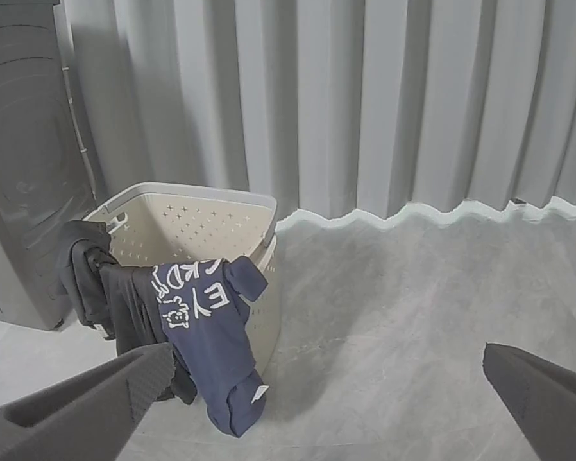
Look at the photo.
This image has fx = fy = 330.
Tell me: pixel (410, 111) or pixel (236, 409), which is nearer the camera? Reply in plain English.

Looking at pixel (410, 111) and pixel (236, 409), the camera sits closer to pixel (236, 409).

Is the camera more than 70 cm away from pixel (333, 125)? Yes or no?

yes

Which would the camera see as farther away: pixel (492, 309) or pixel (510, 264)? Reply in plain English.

Given pixel (492, 309) and pixel (510, 264), the farther one from the lens is pixel (510, 264).

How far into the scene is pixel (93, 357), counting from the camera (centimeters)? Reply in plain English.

Pixel (93, 357) sits 78.0 cm from the camera.

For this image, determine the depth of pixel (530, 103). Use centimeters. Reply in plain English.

In camera coordinates, pixel (530, 103) has a depth of 88.2 cm.

